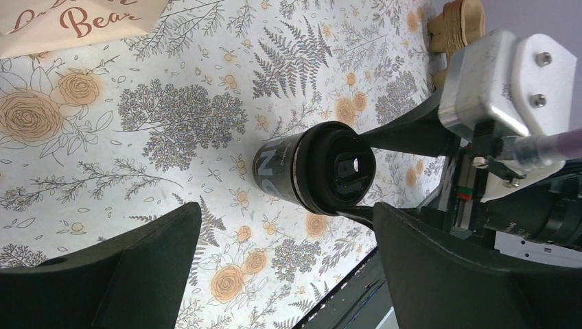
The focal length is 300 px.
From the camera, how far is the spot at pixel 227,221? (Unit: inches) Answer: 13.1 inches.
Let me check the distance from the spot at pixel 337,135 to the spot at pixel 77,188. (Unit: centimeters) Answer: 22.5 centimeters.
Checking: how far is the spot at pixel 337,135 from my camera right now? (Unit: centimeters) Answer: 26.0 centimeters.
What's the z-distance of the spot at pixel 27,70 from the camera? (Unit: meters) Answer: 0.224 meters.
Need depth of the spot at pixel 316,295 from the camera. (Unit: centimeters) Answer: 42.2 centimeters.
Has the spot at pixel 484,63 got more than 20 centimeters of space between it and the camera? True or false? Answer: False.
